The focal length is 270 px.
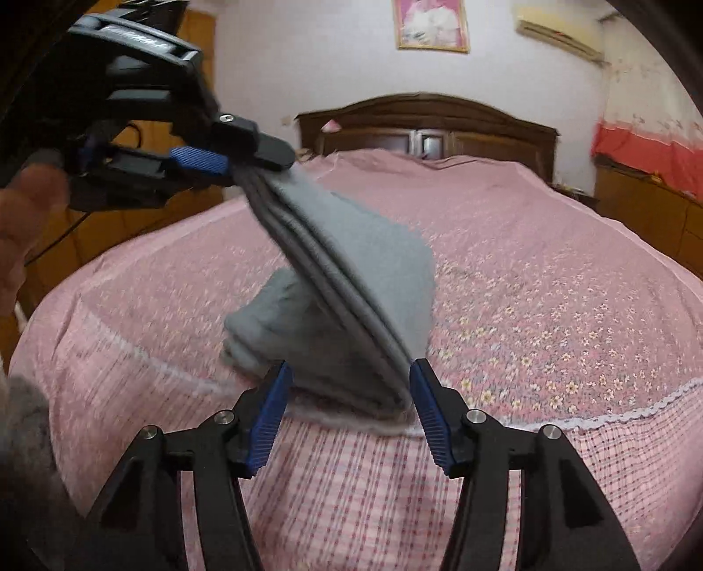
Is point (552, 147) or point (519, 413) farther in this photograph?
point (552, 147)

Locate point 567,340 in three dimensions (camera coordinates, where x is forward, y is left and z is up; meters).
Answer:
(0.186, -0.197, -0.042)

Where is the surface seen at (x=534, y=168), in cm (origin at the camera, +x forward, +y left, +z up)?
(161.1, -145.0, 99.8)

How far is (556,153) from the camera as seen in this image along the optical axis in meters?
1.506

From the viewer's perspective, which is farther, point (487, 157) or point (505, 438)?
point (487, 157)

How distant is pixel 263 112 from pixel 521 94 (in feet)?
7.223

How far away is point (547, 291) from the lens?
0.846ft

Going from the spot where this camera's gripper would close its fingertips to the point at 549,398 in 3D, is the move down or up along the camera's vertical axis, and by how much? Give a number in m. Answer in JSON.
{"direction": "down", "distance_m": 0.036}

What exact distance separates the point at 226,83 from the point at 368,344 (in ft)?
9.423

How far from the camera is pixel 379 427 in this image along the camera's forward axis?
0.148 metres

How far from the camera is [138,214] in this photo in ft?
4.575

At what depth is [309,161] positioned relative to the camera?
1.758 m

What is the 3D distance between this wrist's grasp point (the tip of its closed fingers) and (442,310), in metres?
0.143

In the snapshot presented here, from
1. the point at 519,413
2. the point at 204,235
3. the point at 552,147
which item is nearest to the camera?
the point at 519,413

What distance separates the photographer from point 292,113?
1.900 m

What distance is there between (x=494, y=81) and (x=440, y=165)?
3.337 ft

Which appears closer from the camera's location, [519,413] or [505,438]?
[505,438]

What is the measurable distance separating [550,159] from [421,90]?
1172 mm

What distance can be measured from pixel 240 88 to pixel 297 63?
59.4 cm

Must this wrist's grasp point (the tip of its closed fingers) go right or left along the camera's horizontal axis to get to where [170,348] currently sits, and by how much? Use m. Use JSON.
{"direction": "left", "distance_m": 0.181}

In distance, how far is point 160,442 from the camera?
0.182ft

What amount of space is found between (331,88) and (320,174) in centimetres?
105.0

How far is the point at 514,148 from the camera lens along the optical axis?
1.593 m

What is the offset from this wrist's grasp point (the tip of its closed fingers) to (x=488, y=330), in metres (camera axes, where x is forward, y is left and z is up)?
(0.083, -0.117, 0.005)

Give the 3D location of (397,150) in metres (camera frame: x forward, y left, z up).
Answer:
(1.858, -0.355, 1.101)

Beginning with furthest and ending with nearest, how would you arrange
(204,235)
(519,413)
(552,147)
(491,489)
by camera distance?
(552,147)
(204,235)
(519,413)
(491,489)

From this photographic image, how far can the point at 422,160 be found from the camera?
158.8cm
